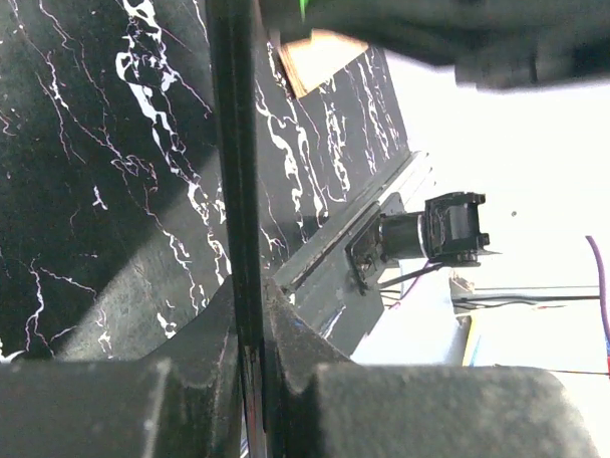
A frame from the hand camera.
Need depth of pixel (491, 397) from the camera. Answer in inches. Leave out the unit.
1.3

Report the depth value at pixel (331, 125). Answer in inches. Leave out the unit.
21.3

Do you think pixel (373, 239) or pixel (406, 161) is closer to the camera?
pixel (373, 239)

